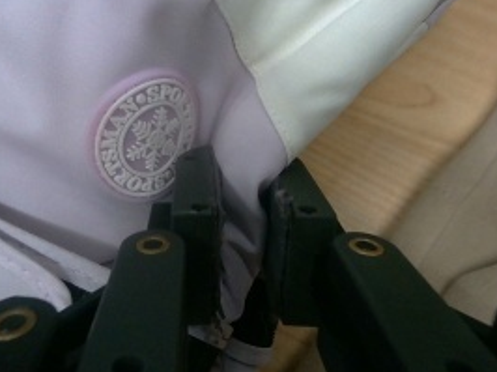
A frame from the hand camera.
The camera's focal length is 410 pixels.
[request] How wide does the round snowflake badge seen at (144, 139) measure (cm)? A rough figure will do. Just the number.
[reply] 2
